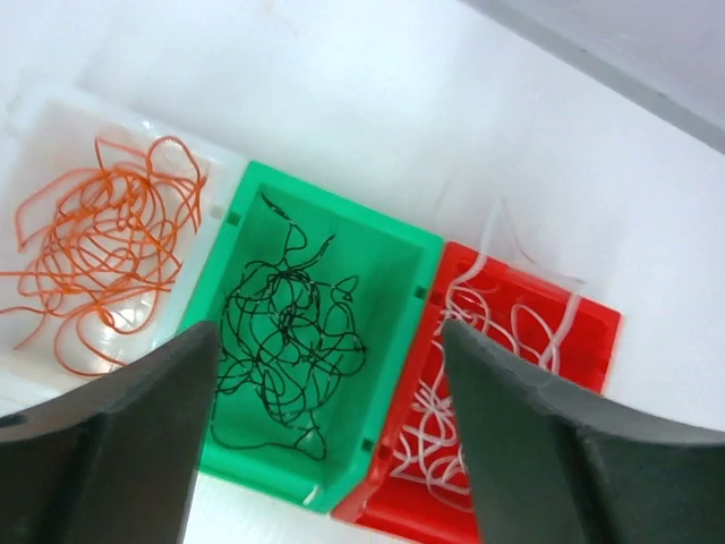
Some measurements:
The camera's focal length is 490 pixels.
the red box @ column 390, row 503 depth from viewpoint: 298 millimeters
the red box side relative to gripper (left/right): right
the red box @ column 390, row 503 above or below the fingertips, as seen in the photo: below
